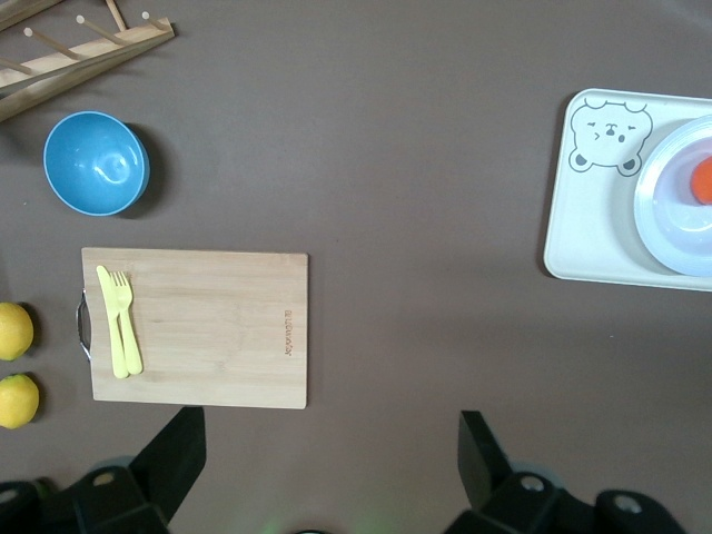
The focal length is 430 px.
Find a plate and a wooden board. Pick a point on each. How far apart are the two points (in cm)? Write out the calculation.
Plate: at (673, 225), depth ~ 62.1 cm
Wooden board: at (218, 316), depth ~ 63.5 cm
Offset across the image ~ 67.8 cm
Depth offset = 63.5 - 62.1 = 1.4 cm
Total distance = sqrt(offset across the image**2 + depth offset**2) = sqrt(67.8**2 + 1.4**2) = 67.8 cm
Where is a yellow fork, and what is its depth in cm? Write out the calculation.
Pixel: (125, 295)
Opposite edges: (119, 272), (136, 373)
Size in the image = sqrt((136 - 119)**2 + (373 - 272)**2) = 102 px
Real size ~ 15.4 cm
Depth = focal length * real size / size in the image = 430 * 15.4 / 102 = 64.9 cm
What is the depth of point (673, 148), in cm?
60.4
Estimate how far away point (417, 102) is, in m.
0.599
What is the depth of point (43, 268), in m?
0.639
